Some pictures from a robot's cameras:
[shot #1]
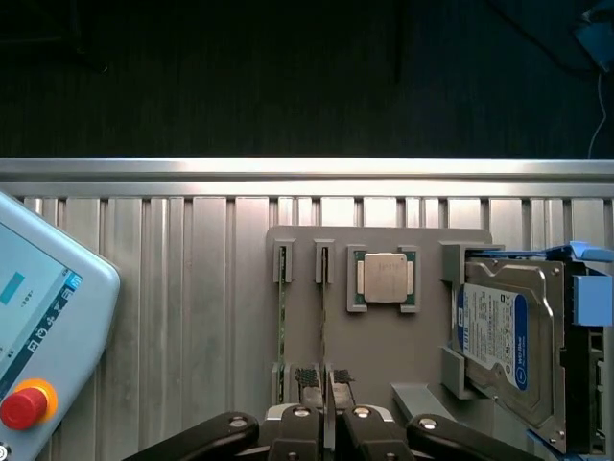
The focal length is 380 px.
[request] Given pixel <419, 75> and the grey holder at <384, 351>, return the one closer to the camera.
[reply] the grey holder at <384, 351>
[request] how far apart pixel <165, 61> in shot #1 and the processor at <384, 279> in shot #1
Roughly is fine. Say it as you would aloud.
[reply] one hundred seventeen centimetres
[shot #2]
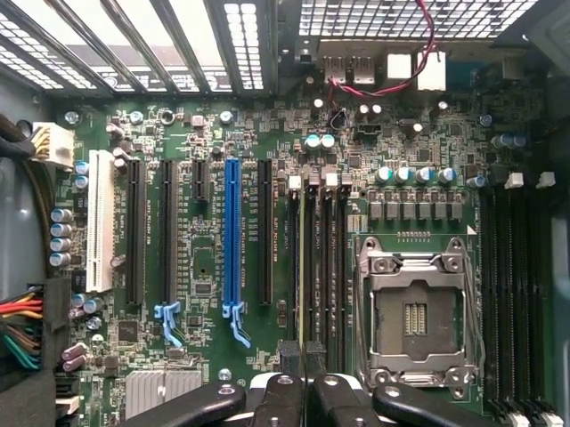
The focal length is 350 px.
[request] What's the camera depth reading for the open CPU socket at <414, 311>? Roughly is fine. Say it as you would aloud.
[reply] twenty-two centimetres
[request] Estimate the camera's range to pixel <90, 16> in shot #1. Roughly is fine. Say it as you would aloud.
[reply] one hundred twenty centimetres
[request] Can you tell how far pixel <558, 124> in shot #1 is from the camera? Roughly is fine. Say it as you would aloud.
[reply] one hundred twenty-three centimetres
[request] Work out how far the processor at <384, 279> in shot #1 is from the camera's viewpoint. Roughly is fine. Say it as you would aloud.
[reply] thirty-three centimetres
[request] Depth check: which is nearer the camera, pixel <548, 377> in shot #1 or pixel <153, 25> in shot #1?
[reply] pixel <548, 377> in shot #1
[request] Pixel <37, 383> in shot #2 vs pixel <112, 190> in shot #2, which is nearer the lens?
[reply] pixel <37, 383> in shot #2
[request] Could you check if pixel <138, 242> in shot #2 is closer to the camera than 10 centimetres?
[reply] no
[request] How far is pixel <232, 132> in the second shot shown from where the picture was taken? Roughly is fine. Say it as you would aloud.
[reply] twenty-three centimetres
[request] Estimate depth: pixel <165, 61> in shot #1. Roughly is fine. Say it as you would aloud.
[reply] one hundred twenty centimetres
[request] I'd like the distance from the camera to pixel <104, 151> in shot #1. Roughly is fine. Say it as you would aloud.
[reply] one hundred seventeen centimetres
